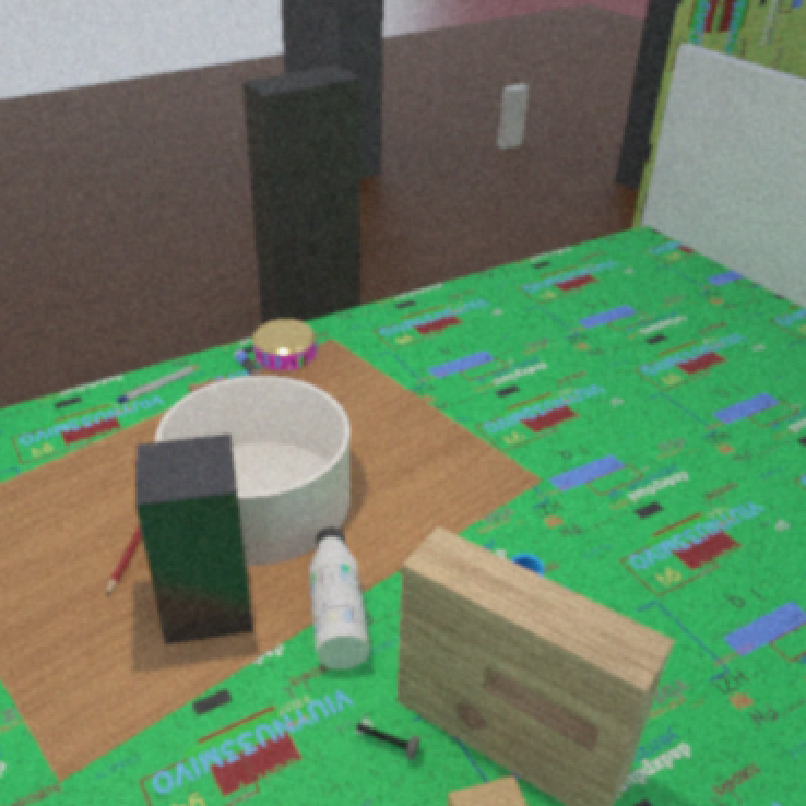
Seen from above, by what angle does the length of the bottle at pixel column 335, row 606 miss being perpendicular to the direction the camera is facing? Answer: 82 deg
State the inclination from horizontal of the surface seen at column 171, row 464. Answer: 0 deg
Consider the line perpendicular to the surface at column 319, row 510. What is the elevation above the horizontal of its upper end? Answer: 0 deg
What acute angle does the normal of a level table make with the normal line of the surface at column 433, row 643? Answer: 90 deg
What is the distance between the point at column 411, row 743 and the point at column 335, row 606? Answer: 13.9 cm
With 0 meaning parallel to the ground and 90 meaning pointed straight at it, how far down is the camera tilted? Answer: 36 deg
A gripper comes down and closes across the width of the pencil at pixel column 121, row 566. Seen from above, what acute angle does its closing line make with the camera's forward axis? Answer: 83 deg
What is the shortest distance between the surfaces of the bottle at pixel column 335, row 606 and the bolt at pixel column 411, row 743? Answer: 6.2 cm
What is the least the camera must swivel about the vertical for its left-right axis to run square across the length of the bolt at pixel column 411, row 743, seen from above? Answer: 70 deg
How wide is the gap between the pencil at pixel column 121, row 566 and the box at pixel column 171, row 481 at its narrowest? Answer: 4.2 cm
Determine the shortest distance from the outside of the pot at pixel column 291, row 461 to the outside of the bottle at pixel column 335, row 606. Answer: 0.7 cm
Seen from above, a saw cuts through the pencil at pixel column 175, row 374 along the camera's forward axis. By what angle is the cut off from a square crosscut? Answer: 43 deg
